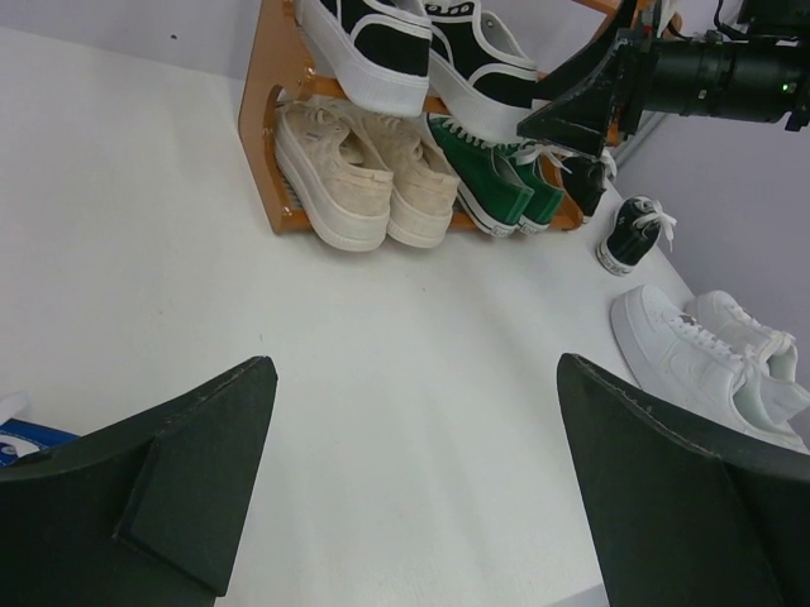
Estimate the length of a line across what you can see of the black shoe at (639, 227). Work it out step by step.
Real size: about 13.7 cm
Opposite edges: (600, 262), (662, 208)
Size in the image = sqrt((662 - 600)^2 + (262 - 208)^2) = 82 px
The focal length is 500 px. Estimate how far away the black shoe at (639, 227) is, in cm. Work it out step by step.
Depth = focal length * real size / size in the image = 500 * 13.7 / 82 = 83.5 cm
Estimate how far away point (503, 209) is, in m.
0.634
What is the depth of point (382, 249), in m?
0.588
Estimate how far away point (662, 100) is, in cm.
39.6
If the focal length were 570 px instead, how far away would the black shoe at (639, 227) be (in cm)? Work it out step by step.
Depth = focal length * real size / size in the image = 570 * 13.7 / 82 = 95.2 cm
